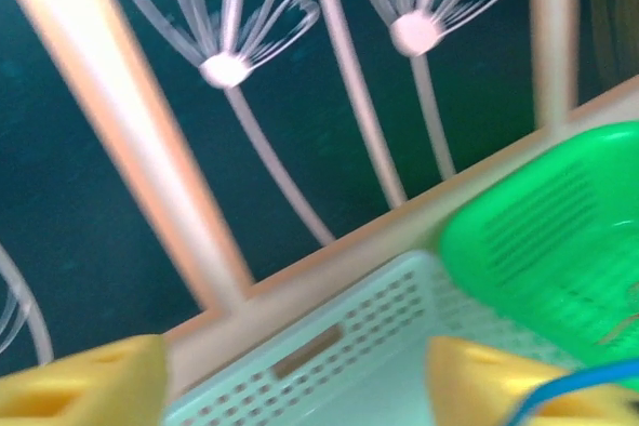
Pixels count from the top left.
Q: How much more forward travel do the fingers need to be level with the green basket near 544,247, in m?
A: 0.267 m more.
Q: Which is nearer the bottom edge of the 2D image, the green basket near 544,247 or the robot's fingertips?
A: The robot's fingertips are nearer the bottom of the 2D image than the green basket near 544,247.
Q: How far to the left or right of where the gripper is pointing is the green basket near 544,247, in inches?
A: Close to 9.2 in right.
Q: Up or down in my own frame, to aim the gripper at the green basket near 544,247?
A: The gripper should go down.
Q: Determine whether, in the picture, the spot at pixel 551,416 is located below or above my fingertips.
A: In the picture, the spot at pixel 551,416 is below the fingertips.
